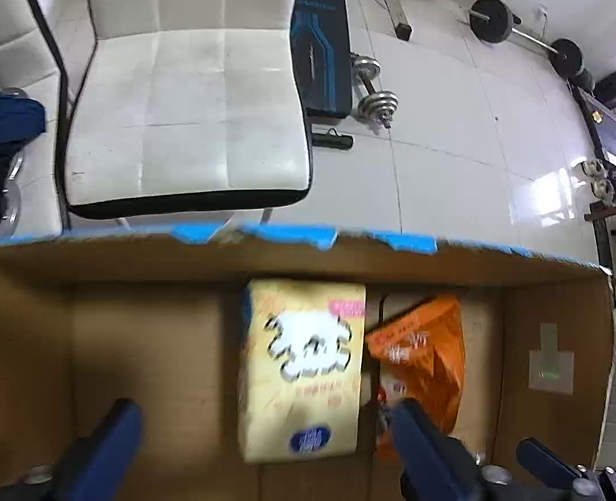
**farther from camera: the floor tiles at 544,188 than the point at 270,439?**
yes

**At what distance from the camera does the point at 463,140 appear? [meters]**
Looks like 1.291 meters.

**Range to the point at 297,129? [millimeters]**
I'd estimate 607 millimeters.

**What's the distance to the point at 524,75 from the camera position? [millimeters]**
Roughly 1610 millimeters from the viewpoint.

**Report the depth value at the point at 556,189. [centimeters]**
I'd estimate 144.0 centimeters.

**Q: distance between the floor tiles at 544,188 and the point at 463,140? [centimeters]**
It comes to 53.1 centimeters.

